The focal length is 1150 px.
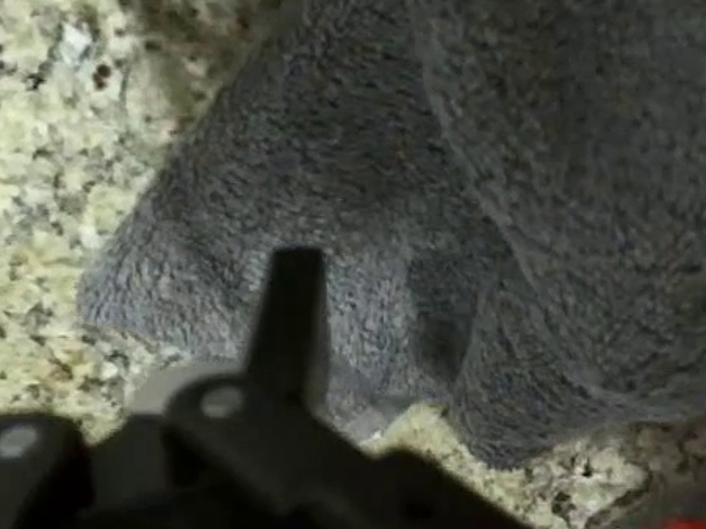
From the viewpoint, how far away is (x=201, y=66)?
0.272 m

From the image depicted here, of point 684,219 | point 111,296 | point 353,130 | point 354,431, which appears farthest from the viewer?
point 354,431

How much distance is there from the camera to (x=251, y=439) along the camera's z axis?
0.111m

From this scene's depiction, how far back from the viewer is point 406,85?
238 mm

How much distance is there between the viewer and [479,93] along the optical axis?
0.615ft

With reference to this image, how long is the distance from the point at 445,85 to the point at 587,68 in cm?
2.4

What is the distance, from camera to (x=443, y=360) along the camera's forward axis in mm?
288

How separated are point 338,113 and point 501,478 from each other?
15.6cm

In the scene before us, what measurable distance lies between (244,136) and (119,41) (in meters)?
0.043

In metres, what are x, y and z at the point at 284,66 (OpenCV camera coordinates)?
(-0.014, -0.042, 0.243)

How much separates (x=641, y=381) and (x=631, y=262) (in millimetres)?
27

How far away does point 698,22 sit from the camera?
173mm

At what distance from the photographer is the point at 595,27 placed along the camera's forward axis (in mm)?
181

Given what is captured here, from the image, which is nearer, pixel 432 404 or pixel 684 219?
pixel 684 219

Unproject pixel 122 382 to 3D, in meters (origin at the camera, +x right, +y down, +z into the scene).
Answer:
(-0.065, 0.033, 0.337)

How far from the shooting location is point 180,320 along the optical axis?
0.904 ft

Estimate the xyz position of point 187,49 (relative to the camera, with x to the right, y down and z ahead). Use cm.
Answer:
(-3.9, -5.1, 26.9)

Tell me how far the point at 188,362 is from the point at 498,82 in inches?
6.72

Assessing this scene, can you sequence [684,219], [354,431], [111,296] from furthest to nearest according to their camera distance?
[354,431] > [111,296] > [684,219]

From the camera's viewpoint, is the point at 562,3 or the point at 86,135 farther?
the point at 86,135

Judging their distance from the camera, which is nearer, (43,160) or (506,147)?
(506,147)

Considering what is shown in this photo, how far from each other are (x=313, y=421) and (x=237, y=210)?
0.150m

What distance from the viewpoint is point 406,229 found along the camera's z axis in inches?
10.42
